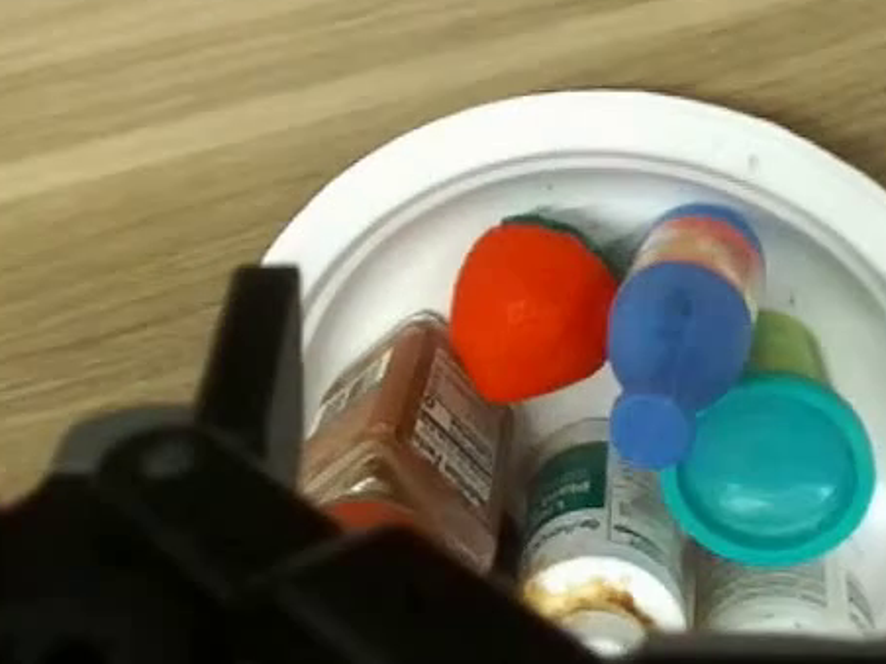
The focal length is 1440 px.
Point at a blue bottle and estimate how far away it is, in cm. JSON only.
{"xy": [679, 330], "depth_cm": 30.8}
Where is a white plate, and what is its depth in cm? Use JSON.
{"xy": [600, 157], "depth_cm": 37.1}
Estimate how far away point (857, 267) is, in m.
0.37
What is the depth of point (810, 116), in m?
0.38
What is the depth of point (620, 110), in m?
0.36
